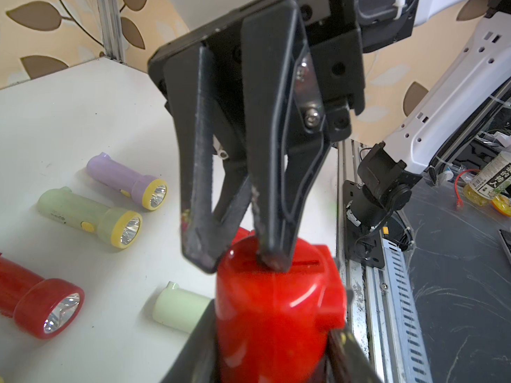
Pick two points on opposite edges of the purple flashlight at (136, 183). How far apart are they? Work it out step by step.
Actual size ≈ 12.4 cm
Opposite edges: (91, 158), (163, 199)
Size in pixels = sqrt((163 - 91)^2 + (199 - 158)^2) = 83 px
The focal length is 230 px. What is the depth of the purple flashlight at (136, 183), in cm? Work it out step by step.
Depth = focal length * actual size / size in pixels = 230 * 12.4 / 83 = 34.4 cm
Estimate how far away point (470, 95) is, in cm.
29.9
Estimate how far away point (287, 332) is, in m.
0.06
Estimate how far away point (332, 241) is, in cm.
41.7
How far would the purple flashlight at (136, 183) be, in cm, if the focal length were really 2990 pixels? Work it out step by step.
Depth = focal length * actual size / size in pixels = 2990 * 12.4 / 83 = 446.7 cm
